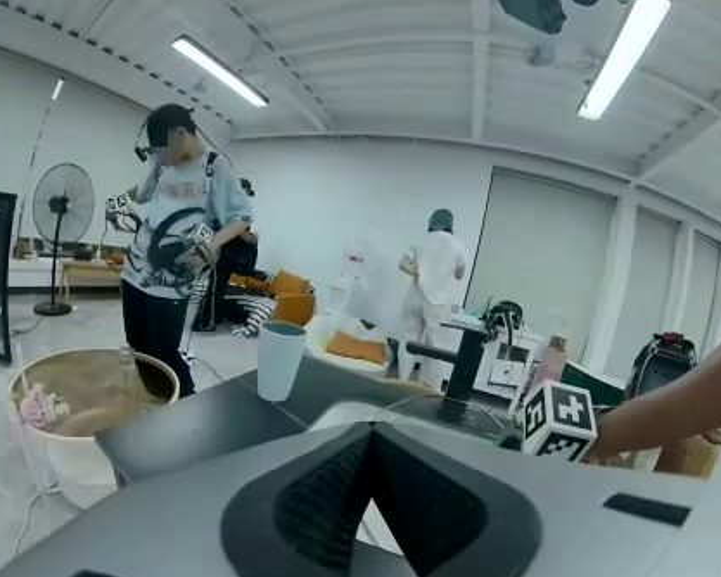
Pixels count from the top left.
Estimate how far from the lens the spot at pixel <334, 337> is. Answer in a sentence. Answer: From the viewpoint of this photo, the spot at pixel <334, 337> is 260.3 centimetres away.
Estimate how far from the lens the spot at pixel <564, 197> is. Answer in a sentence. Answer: From the viewpoint of this photo, the spot at pixel <564, 197> is 249.1 centimetres away.
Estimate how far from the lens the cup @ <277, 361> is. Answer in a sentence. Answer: From the viewpoint of this photo, the cup @ <277, 361> is 39.3 centimetres away.
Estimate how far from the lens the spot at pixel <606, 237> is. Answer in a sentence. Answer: From the viewpoint of this photo, the spot at pixel <606, 237> is 232.3 centimetres away.
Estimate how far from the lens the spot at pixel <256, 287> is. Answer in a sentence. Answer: From the viewpoint of this photo, the spot at pixel <256, 287> is 347.3 centimetres away.
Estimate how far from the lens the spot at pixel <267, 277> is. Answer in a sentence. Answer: From the viewpoint of this photo, the spot at pixel <267, 277> is 359.0 centimetres away.
